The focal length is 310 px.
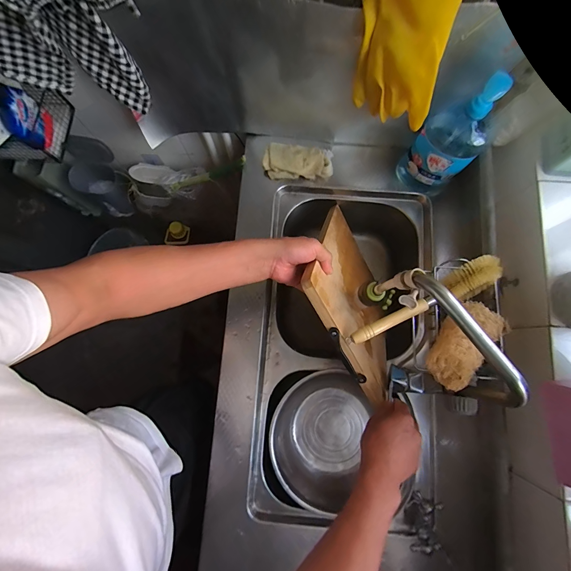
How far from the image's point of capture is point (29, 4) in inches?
15.06

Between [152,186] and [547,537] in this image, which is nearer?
[547,537]

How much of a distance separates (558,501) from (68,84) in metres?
1.074

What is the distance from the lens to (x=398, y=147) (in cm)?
74.7

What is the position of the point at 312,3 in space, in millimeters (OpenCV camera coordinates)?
(35, -373, 407)

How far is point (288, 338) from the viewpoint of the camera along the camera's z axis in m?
0.921

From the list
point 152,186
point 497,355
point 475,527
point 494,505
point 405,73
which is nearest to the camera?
point 497,355

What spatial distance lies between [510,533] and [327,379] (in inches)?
15.46

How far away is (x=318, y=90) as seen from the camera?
1.875 feet

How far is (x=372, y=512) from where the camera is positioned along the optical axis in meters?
0.369

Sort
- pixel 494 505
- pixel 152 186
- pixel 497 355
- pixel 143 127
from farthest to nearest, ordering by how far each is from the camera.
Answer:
pixel 152 186 → pixel 143 127 → pixel 494 505 → pixel 497 355

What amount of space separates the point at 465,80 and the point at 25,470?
74.8 centimetres

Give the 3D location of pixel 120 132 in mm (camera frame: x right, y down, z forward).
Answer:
(-472, -437, 881)

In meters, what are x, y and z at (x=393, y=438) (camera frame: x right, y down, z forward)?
(0.150, 0.211, 0.427)

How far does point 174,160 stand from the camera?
38.85 inches

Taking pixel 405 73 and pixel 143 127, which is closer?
pixel 405 73

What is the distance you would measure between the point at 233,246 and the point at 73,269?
194 millimetres

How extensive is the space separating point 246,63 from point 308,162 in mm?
233

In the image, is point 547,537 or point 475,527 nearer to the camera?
point 547,537

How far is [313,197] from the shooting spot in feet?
2.470

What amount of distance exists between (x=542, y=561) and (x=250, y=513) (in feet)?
1.534

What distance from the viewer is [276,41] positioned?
18.78 inches

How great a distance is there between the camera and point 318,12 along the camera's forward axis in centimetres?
41.7
